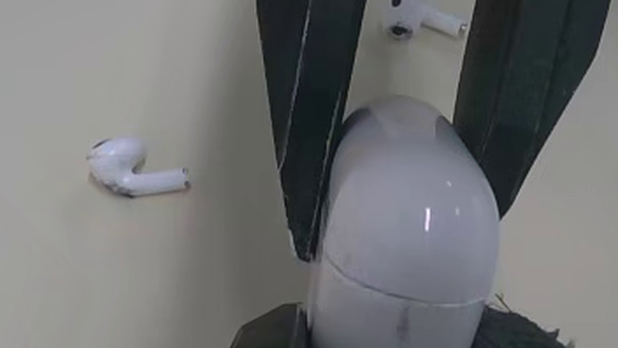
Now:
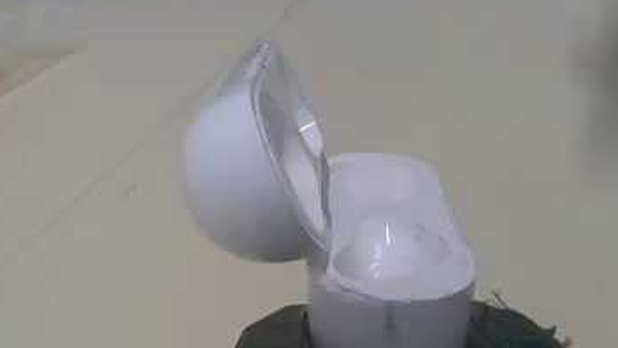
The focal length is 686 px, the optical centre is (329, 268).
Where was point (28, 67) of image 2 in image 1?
out of view
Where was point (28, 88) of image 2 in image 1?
out of view
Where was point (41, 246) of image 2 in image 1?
out of view
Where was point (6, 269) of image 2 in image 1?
out of view
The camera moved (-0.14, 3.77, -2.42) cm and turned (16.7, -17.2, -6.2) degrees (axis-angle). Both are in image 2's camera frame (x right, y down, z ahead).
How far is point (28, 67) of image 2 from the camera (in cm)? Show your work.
In image 1: out of view, so can't triangulate
Depth: about 49.6 cm
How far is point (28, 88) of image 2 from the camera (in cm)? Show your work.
In image 1: out of view, so can't triangulate
Depth: about 46.6 cm
